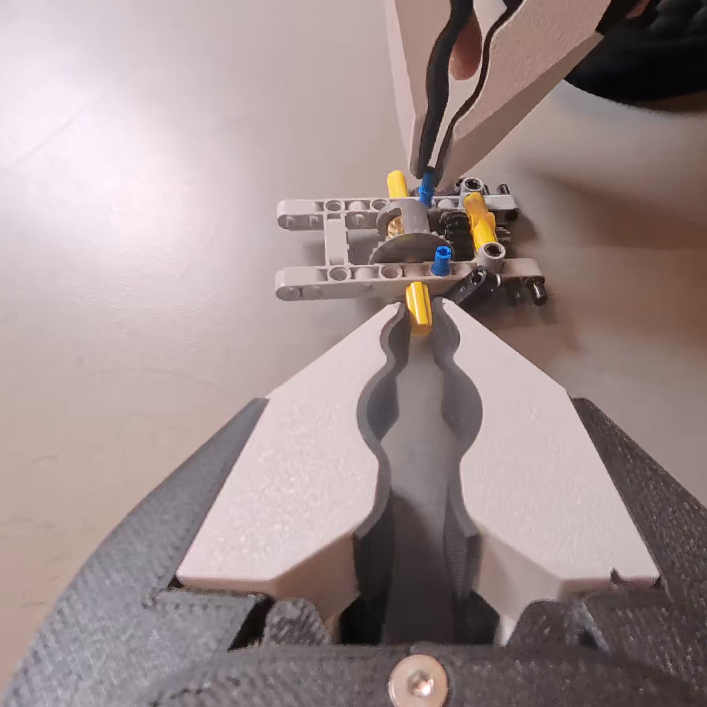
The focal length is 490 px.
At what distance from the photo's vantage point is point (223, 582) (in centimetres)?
6.7

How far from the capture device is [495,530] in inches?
2.68

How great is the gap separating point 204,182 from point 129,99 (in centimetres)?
5.6

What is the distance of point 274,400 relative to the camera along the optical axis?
98 millimetres

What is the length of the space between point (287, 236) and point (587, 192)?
118 mm

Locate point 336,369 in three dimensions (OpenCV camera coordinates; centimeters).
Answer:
(-0.3, 0.3, 10.5)

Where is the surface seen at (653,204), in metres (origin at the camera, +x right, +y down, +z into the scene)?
(0.119, -0.059, 0.178)

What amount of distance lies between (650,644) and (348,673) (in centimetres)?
3.5

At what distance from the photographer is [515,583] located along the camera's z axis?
0.212 ft

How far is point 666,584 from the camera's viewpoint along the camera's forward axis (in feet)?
0.193

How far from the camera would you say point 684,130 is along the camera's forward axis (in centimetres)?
18.9

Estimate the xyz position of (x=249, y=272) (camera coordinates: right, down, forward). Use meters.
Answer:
(-0.036, -0.029, 0.183)

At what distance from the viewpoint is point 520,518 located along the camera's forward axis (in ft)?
0.228

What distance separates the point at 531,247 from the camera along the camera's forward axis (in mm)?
176

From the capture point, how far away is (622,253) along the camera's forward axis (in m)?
0.171
